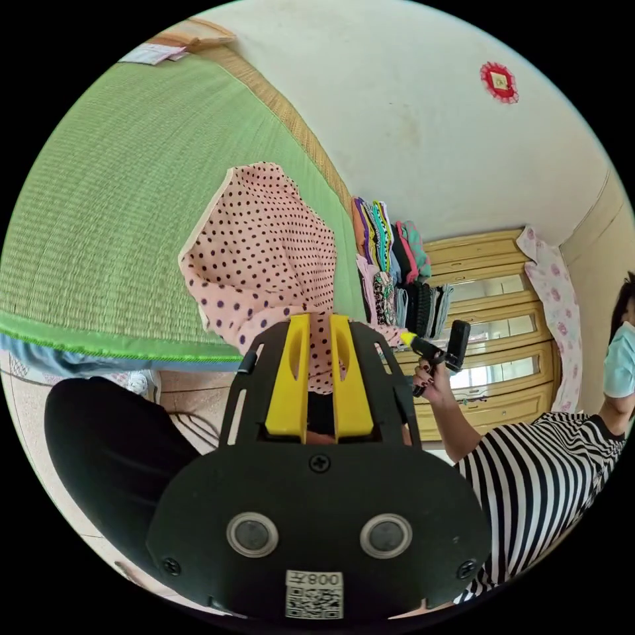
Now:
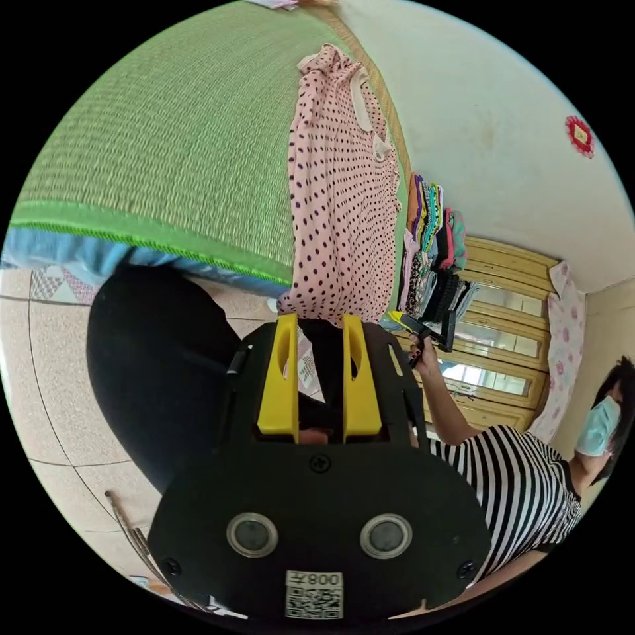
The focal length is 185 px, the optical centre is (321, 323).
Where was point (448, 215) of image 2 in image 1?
[400, 229]
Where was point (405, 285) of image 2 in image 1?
[372, 312]
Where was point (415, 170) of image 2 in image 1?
[354, 194]
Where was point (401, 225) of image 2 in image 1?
[351, 252]
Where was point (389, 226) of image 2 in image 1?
[326, 259]
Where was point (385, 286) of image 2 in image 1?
hidden
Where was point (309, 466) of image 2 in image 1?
on the gripper
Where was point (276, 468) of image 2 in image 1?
on the gripper
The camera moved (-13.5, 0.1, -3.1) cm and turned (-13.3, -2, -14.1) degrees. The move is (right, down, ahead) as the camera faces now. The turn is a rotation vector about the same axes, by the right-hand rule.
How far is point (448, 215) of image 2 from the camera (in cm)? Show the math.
Same point in image 1: (400, 229)
Lens distortion: too large to triangulate
Estimated depth ≈ 121.0 cm
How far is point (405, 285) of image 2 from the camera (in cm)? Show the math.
Same point in image 1: (372, 312)
Lens distortion: too large to triangulate
Estimated depth ≈ 99.8 cm
